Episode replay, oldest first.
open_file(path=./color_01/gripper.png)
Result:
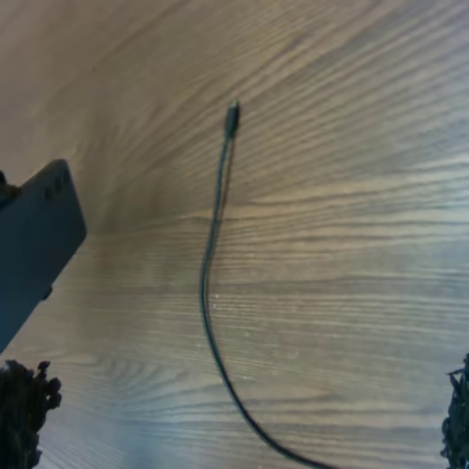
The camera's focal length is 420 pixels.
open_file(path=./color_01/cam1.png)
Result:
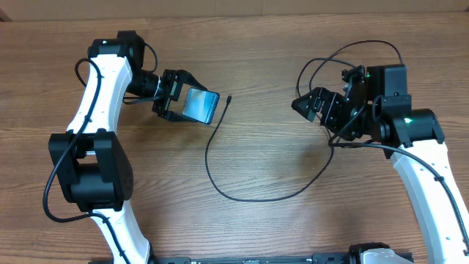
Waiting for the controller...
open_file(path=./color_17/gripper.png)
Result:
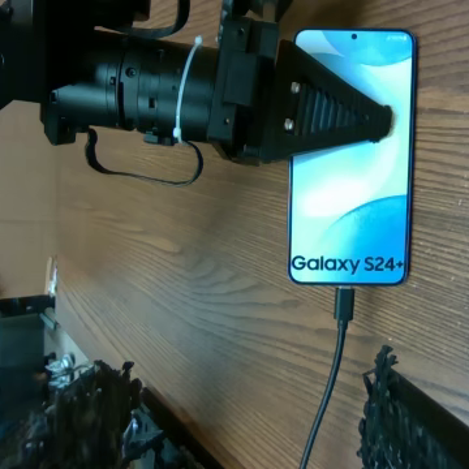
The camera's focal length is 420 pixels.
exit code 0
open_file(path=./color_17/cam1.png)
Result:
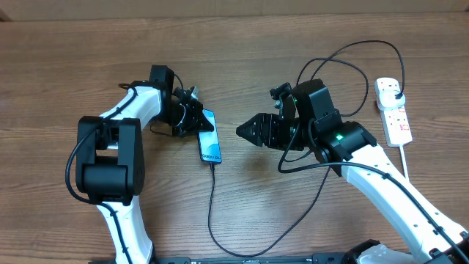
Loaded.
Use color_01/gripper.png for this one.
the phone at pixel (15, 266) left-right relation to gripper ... Left
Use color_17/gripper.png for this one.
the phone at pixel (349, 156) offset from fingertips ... Right by 6.0 centimetres / up by 0.5 centimetres / forward by 18.7 centimetres
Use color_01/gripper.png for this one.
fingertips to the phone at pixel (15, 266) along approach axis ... 16.7 centimetres
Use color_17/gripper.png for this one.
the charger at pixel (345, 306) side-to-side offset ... Right by 6.1 centimetres
